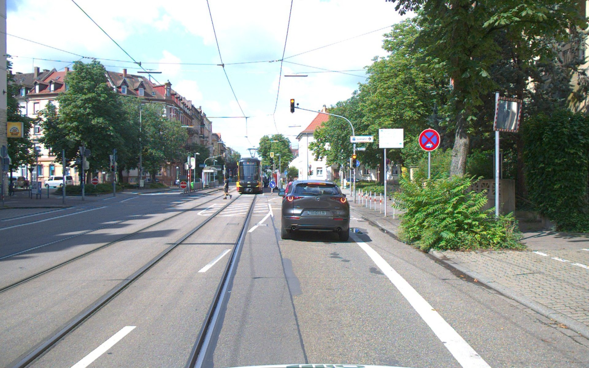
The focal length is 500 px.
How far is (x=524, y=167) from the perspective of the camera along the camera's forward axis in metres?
14.8

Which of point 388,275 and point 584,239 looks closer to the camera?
point 388,275

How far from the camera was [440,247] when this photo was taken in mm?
11283

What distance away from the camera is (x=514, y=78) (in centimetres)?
1772

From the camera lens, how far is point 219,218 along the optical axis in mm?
19360

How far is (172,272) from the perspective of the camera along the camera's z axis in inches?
320

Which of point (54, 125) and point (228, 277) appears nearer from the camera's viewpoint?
point (228, 277)

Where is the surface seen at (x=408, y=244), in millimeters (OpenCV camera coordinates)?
(2812, 1553, 12745)

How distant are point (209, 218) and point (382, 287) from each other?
13.1 metres

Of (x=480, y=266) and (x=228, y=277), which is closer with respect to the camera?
(x=228, y=277)

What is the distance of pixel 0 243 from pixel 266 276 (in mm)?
8366

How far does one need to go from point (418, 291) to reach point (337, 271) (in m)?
1.70

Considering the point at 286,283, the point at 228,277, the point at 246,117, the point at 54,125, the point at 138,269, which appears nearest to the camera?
the point at 286,283

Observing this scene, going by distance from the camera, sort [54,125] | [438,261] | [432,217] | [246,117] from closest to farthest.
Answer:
[438,261]
[432,217]
[246,117]
[54,125]

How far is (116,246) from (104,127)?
1691 inches

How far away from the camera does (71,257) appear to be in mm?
9841

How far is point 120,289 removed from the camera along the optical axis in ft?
22.6

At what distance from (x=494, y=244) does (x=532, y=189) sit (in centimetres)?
456

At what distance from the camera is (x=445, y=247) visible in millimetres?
11256

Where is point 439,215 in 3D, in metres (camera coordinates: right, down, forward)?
(3.25, 0.77, 11.46)

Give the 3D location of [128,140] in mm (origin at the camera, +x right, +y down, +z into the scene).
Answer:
(-20221, -4603, 58809)

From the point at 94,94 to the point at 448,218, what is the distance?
47.0m

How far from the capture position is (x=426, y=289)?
23.6 feet
